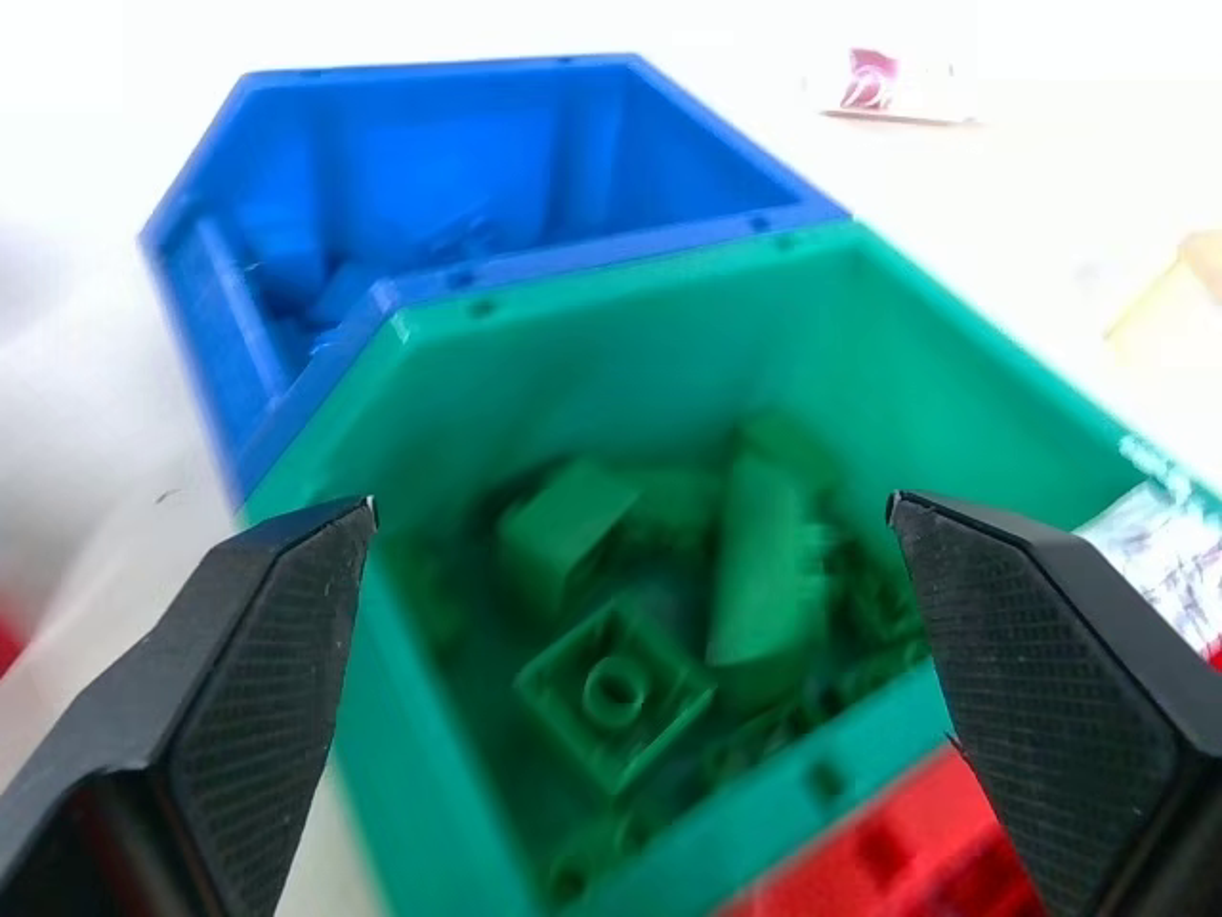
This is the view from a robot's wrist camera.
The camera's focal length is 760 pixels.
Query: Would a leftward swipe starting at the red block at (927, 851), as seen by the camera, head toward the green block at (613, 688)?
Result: yes
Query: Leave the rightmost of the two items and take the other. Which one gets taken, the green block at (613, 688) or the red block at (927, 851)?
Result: the green block
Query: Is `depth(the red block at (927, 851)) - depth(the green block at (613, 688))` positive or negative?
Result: negative
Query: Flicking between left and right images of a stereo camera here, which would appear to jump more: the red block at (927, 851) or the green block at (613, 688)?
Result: the red block
